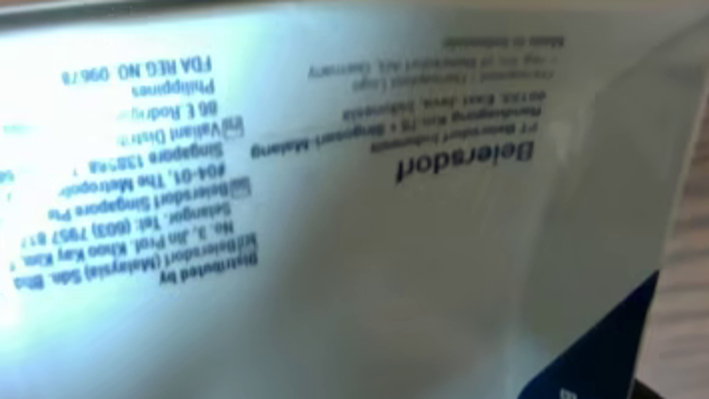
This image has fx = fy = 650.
Input: I want to know how far point (420, 90) is from the camera. [mm]
Output: 62 millimeters
Input: 40 millimeters — is point (472, 106) closer than that to the camera?
Output: no
Input: Say the depth of point (426, 292). [mm]
Output: 71 millimeters
Input: How far does point (312, 146) lie from the point of view of this shot in mm?
Output: 60 millimeters
Input: Depth reading at point (20, 390) in mm?
Output: 64 millimeters
Input: what depth is point (318, 228) at
[mm]
Output: 64 millimeters
Input: What's the depth of point (288, 150) in this frame in mm?
Output: 60 millimeters
